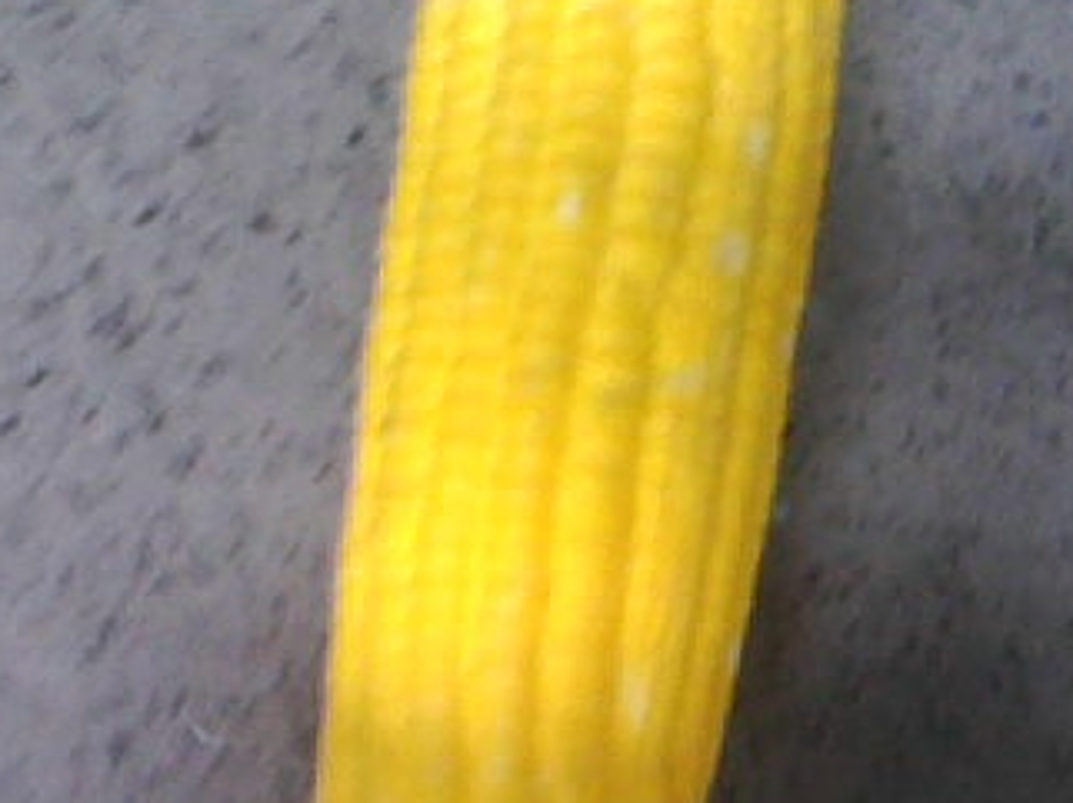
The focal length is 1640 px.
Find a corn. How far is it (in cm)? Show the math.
Location: (601, 228)
Edge pixels: (341, 569), (740, 629)
Size in pixels = √((740 - 341)² + (629 - 569)²) = 403 px
Physical size ≈ 4.6 cm
Distance = focal length · physical size / size in pixels = 1640 · 4.6 / 403 = 18.7 cm
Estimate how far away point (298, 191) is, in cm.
22.5
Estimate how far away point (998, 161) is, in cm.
22.7
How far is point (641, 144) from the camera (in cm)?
17.8
